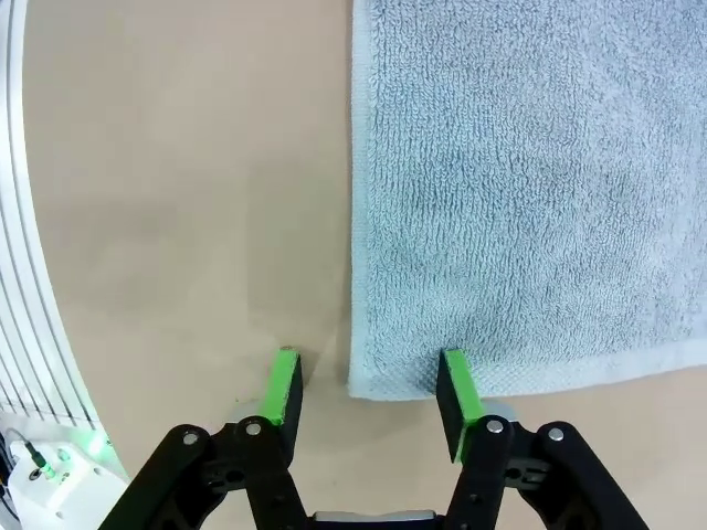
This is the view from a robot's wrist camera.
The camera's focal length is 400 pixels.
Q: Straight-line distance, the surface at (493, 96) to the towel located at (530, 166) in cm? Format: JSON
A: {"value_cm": 2.7}
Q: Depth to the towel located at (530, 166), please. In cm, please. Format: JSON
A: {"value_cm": 12.5}
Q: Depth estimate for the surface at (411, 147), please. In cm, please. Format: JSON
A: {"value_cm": 12.3}
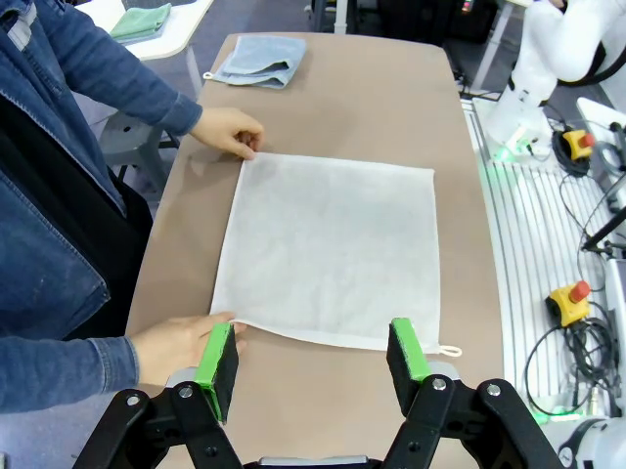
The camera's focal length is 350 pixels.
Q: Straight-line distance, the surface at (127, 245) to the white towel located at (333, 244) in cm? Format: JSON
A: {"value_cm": 34.1}
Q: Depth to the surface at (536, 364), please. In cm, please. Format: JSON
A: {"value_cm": 60.5}
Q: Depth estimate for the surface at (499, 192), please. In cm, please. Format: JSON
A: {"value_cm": 79.1}
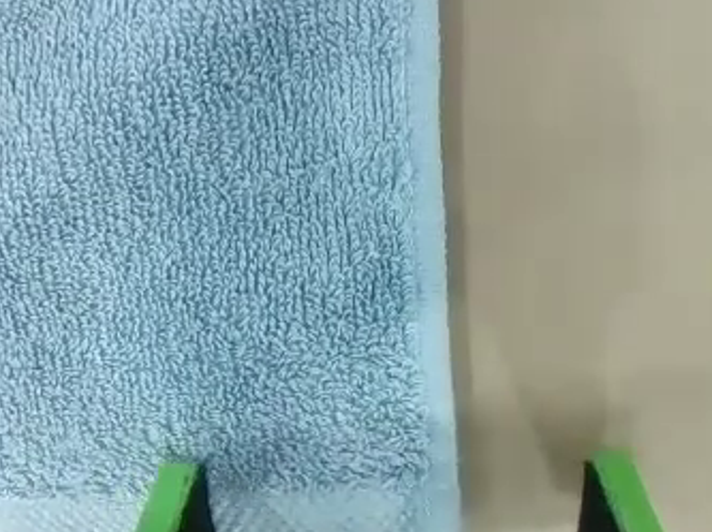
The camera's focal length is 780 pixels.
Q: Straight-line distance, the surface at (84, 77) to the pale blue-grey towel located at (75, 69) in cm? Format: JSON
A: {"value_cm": 0.2}
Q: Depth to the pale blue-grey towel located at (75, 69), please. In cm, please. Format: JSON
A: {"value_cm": 12.6}
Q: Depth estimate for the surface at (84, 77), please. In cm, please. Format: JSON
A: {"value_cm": 12.7}
